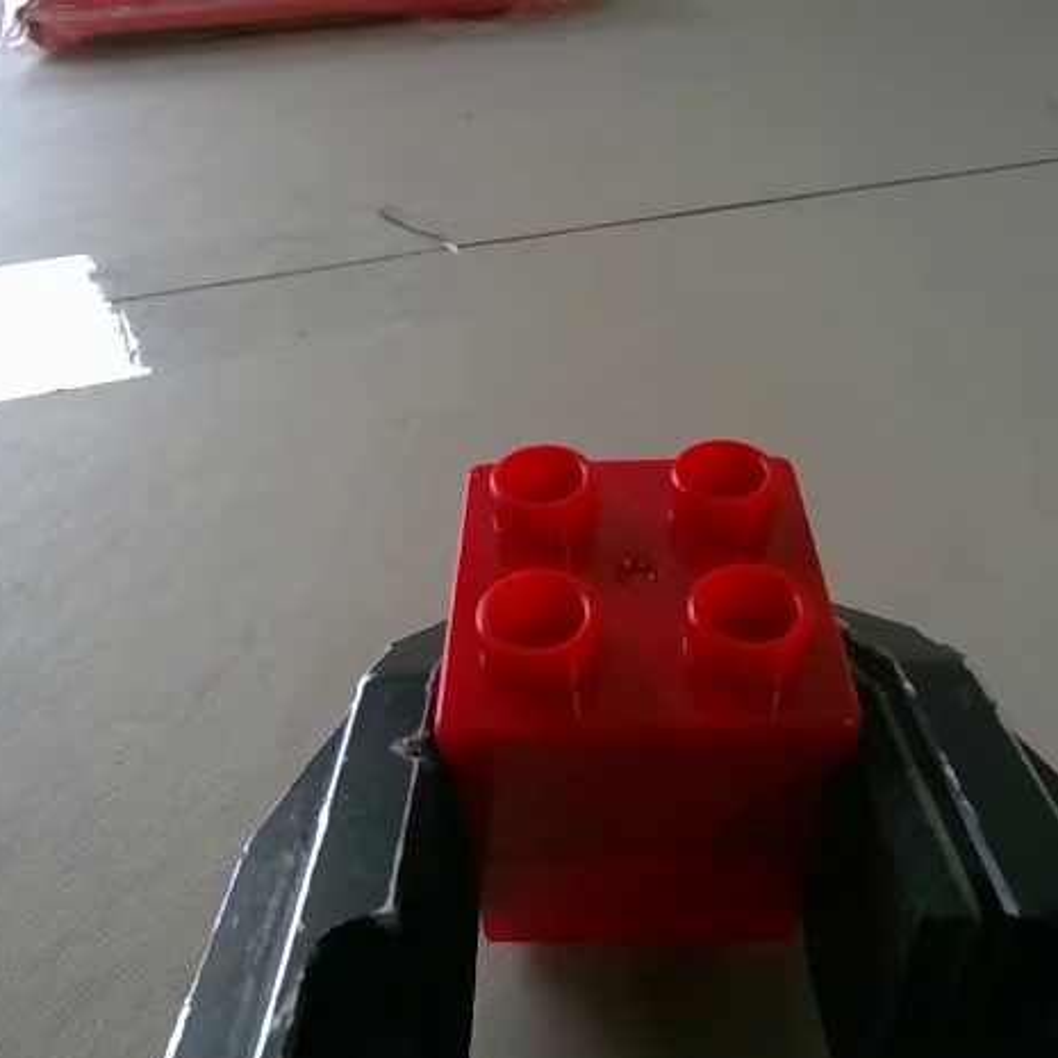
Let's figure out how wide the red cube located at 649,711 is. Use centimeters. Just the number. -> 3.0
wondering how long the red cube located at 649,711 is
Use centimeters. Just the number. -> 4.5
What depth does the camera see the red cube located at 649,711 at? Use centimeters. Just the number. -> 6.5
